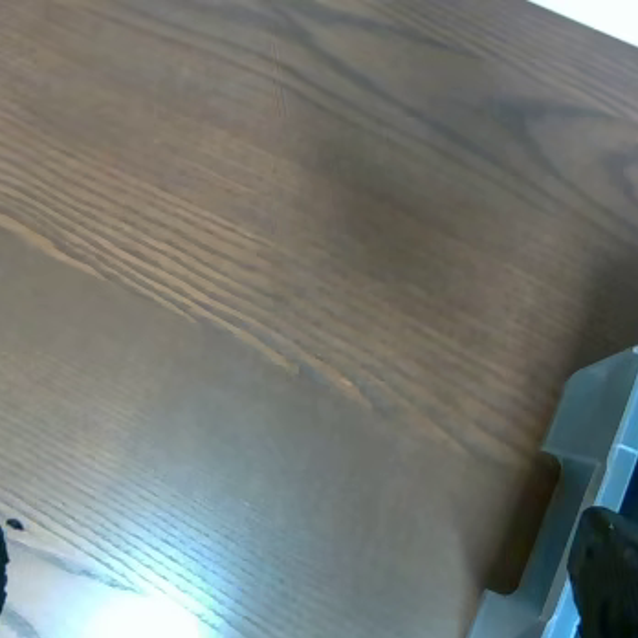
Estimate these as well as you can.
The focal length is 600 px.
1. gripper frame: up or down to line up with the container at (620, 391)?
Move down.
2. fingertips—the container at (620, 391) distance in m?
The container sits 0.293 m from the gripper's fingertips.
